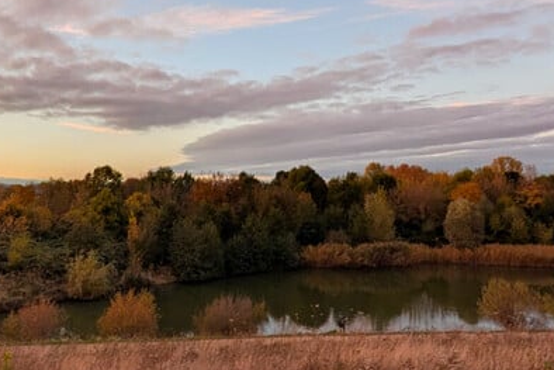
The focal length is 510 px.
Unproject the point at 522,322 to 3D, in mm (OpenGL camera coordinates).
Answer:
(8130, -4869, -19616)

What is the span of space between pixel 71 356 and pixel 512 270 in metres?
39.5

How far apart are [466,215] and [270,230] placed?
17130 millimetres

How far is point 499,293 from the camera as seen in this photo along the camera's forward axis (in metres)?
21.5

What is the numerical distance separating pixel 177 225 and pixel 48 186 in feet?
63.2

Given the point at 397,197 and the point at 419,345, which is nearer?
the point at 419,345

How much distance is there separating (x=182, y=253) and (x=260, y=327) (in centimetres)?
1390

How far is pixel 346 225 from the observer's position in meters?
50.2

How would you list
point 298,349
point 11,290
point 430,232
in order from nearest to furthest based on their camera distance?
point 298,349 < point 11,290 < point 430,232

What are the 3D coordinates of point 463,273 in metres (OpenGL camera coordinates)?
(12.92, -6.67, -40.66)

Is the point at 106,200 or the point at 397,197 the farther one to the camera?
the point at 397,197

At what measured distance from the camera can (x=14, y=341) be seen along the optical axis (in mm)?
16387

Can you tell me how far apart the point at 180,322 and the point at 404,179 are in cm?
4970

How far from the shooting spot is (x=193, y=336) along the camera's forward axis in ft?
54.5

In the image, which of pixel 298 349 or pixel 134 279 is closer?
pixel 298 349

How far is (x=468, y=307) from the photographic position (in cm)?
2828

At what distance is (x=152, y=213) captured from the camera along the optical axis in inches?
1438

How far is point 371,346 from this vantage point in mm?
10135

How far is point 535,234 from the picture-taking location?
50.6 m

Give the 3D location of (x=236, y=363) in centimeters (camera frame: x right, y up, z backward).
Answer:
(-69, -279, -785)

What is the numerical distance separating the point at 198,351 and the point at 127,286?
24.2 m

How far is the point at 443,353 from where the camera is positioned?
29.2 ft

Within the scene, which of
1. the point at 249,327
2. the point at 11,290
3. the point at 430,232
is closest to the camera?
the point at 249,327
